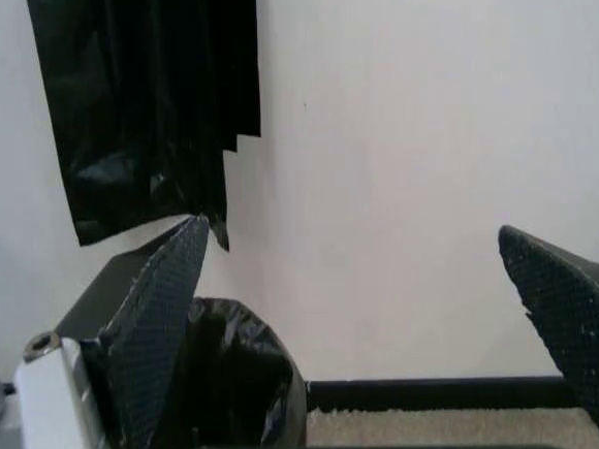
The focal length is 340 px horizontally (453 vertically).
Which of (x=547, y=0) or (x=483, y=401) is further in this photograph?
(x=483, y=401)

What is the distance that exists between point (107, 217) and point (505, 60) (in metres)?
0.630

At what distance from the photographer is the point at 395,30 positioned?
1.603 feet

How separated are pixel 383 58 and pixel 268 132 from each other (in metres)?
0.198

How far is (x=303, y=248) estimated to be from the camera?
1.918 ft

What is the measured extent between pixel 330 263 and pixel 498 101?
0.331 metres

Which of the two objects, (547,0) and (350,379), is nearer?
(547,0)

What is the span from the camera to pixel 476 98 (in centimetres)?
50.8

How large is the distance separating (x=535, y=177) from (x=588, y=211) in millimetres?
108

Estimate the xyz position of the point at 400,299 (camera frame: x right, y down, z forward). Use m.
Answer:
(0.184, 0.103, 0.601)

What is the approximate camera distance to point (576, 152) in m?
0.521

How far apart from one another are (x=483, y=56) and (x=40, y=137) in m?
0.709

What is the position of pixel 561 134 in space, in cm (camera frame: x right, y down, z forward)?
(42.0, -10.8, 51.5)

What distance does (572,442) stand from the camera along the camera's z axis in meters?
0.588

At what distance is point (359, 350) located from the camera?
2.070ft

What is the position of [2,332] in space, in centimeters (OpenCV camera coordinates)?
(-56.5, 15.5, 64.7)

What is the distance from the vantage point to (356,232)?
0.573m

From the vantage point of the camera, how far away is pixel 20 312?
24.99 inches

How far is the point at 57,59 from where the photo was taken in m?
0.426

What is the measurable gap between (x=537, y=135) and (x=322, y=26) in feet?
1.200

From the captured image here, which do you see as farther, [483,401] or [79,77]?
[483,401]
